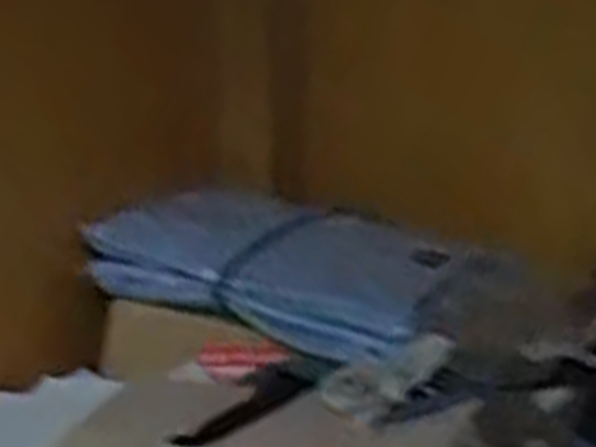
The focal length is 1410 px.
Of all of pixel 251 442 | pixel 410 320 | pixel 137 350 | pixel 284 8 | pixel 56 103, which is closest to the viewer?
pixel 251 442

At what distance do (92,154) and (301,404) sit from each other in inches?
20.49

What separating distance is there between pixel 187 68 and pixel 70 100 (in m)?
0.128

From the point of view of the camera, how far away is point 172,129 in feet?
4.256

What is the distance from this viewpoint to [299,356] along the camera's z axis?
3.220ft

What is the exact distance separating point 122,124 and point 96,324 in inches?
11.85

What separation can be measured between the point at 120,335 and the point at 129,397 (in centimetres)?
10.0

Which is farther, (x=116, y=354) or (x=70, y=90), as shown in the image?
(x=70, y=90)

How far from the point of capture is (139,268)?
1.038m

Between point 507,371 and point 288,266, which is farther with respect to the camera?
point 288,266

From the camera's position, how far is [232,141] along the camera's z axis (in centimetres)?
127.3

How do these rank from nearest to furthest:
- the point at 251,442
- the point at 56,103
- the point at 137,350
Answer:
the point at 251,442, the point at 137,350, the point at 56,103

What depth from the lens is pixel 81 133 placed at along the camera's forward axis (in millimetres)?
1325

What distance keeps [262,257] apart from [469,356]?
192 mm

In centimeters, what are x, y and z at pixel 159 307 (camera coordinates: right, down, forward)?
(-10.0, 6.1, 102.5)

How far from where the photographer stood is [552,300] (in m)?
1.010

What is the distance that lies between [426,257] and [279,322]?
0.133 m

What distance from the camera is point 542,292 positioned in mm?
1010

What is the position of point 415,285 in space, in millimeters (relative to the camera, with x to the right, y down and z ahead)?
(85, 45, 1021)

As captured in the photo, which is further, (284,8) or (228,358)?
(284,8)

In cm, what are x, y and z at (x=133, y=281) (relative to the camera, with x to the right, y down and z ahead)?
(-12.0, 4.2, 103.4)

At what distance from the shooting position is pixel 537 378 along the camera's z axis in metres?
0.915

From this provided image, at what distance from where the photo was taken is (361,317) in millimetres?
948
